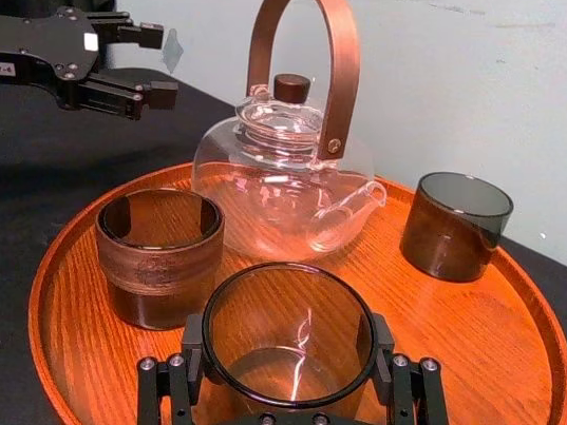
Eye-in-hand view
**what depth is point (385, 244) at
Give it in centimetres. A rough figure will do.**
34

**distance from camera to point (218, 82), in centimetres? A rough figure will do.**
65

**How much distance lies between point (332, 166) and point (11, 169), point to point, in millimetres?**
317

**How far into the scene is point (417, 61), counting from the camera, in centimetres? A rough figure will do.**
41

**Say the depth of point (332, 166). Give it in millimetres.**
277

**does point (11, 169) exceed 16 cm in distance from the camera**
yes

